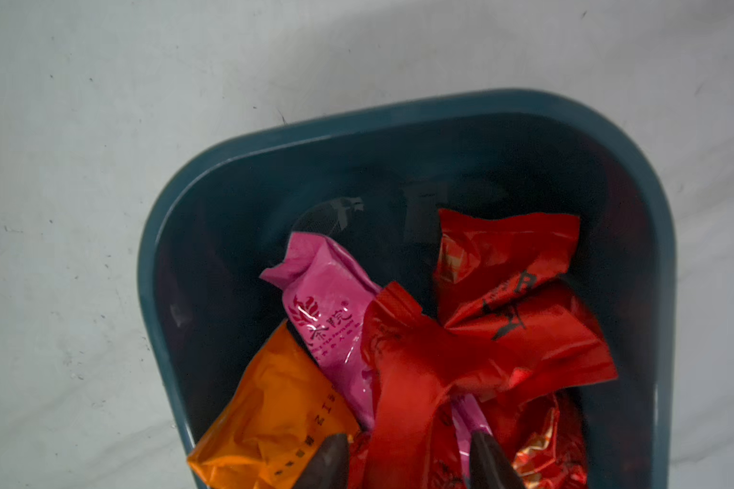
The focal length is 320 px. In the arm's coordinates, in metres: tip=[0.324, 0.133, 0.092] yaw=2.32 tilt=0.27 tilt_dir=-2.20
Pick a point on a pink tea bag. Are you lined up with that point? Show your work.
Pink tea bag: at (330, 292)
Going straight down, the gripper lands at: (413, 452)
Gap right in the picture ≈ -0.034 m
Gap up in the picture ≈ 0.036 m
Picture right, in the arm's axes = (cos(yaw), sin(yaw)) = (cos(2.32), sin(2.32)) = (-0.681, 0.732)
Picture up, in the arm's axes = (-sin(yaw), cos(yaw)) = (-0.732, -0.681)
Move = gap right × picture right + gap up × picture up = -0.034 × (-0.681, 0.732) + 0.036 × (-0.732, -0.681) = (-0.003, -0.049) m
Goal = tip + move = (0.324, 0.133) + (-0.003, -0.049) = (0.321, 0.084) m
Length of the move = √((-0.003)² + (-0.049)²) = 0.049 m
Lined up (within 0.02 m)? 0.049 ≥ 0.02, so no
